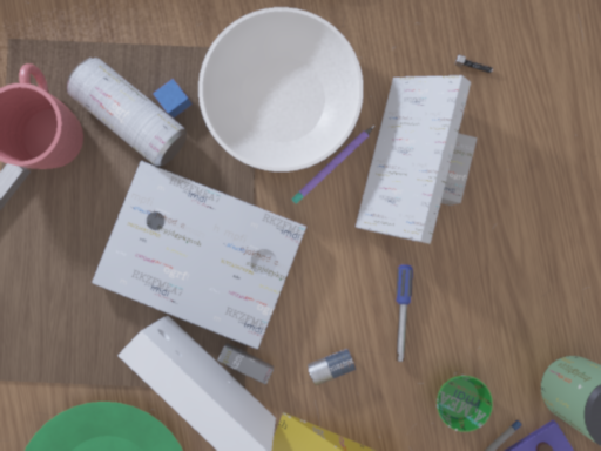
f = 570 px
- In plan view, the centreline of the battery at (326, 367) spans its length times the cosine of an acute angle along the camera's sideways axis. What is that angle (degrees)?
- 22°.
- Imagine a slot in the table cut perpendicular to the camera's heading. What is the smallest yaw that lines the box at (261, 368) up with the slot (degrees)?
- 26°.
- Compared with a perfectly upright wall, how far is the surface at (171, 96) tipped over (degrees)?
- 90°.
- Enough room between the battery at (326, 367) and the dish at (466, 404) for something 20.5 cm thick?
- No.
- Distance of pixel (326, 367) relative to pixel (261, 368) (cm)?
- 7.4 cm.
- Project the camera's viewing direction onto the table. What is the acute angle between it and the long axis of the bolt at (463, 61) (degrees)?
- 72°.
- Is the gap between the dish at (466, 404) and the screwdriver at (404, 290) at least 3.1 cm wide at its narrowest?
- Yes.
